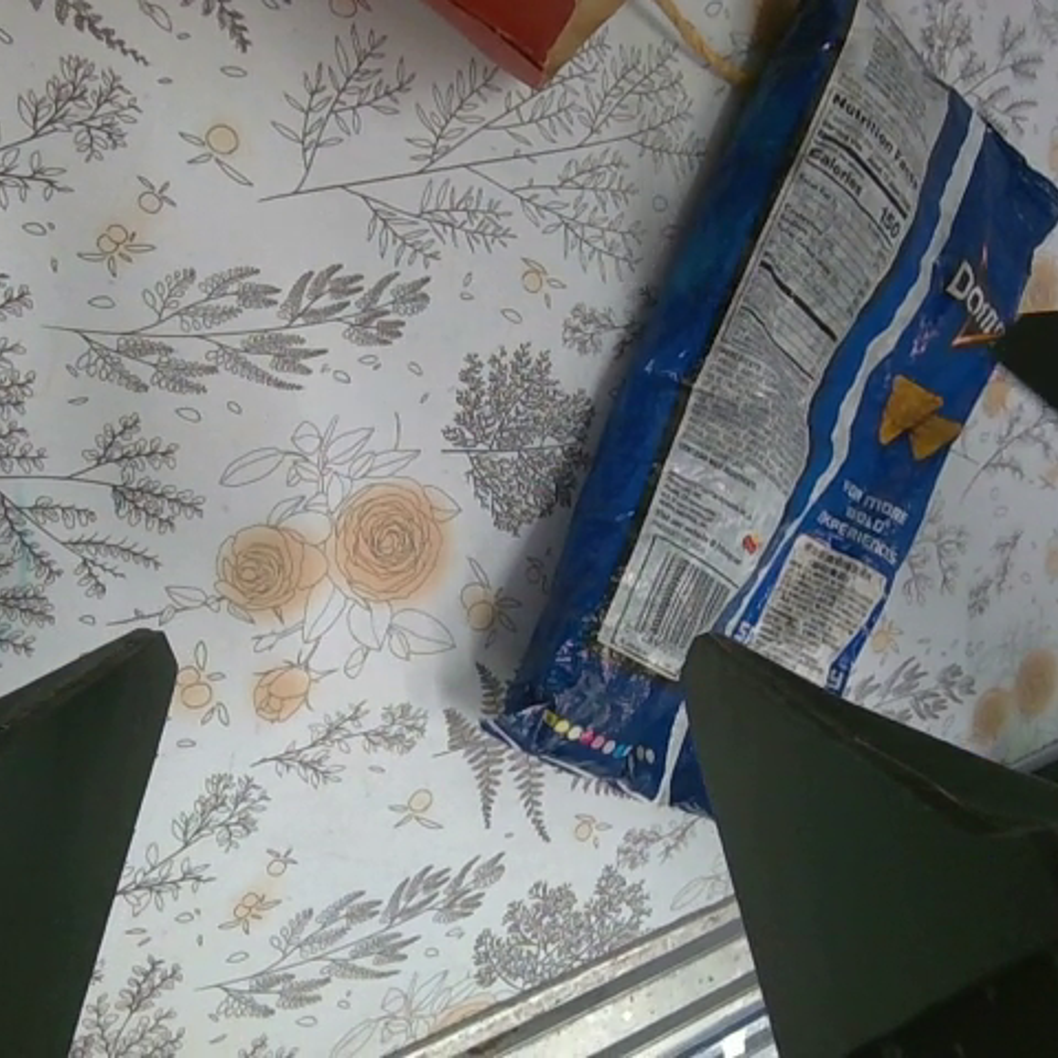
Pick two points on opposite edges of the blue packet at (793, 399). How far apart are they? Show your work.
Real span ≈ 29.1 cm
Edges: (617, 780), (940, 82)
Apparent span = √((940 − 617)² + (780 − 82)²) = 769 px
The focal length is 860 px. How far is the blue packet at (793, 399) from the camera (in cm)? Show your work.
Distance from the camera = focal length × real span ÷ apparent span = 860 × 29.1 ÷ 769 = 32.5 cm
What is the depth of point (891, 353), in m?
0.34
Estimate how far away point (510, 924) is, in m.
0.32
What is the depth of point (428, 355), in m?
0.28
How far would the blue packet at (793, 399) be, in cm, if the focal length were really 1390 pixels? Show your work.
Distance from the camera = focal length × real span ÷ apparent span = 1390 × 29.1 ÷ 769 = 52.6 cm
